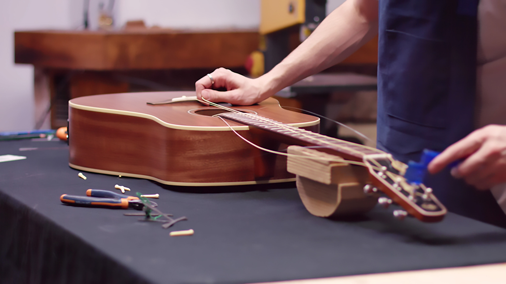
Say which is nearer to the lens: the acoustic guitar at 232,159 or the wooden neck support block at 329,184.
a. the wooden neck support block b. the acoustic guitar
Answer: a
